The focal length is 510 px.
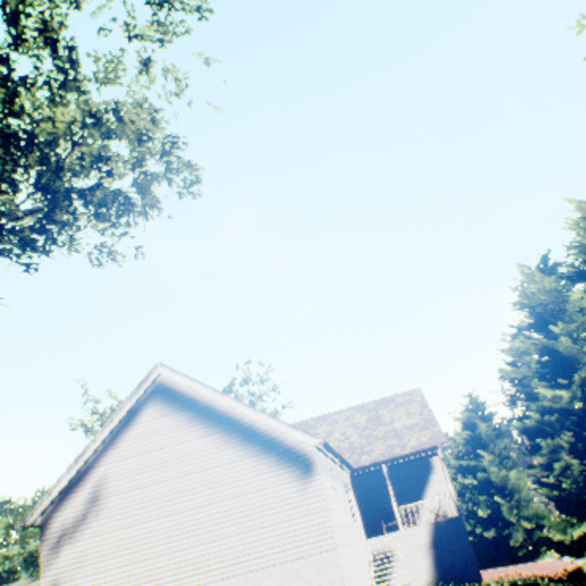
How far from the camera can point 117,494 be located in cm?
1869

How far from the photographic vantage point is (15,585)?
4559 cm

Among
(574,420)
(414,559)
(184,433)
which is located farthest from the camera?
(414,559)

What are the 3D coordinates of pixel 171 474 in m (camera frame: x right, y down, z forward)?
(-4.28, 6.55, 18.56)

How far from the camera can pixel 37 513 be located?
60.8ft

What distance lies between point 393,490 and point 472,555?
545 centimetres

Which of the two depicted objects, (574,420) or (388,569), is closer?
(574,420)

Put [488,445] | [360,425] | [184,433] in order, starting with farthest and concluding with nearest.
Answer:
[488,445]
[360,425]
[184,433]

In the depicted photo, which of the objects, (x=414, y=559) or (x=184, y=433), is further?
(x=414, y=559)

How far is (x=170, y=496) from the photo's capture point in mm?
18249

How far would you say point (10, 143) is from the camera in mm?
14541

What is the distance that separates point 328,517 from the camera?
16784 millimetres

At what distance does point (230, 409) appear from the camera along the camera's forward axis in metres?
19.1

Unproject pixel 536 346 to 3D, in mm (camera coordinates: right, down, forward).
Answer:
(8281, 1830, 16609)

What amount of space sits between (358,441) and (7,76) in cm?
2340

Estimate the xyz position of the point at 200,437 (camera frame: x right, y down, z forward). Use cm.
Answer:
(-333, 536, 1890)

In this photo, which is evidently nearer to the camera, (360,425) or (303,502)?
(303,502)

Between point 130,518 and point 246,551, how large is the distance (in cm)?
439

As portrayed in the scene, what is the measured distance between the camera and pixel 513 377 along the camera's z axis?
72.9ft

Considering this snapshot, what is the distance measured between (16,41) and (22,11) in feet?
2.90

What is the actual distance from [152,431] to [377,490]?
14.7 meters

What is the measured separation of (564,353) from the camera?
16.3 metres

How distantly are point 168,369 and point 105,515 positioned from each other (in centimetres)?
545
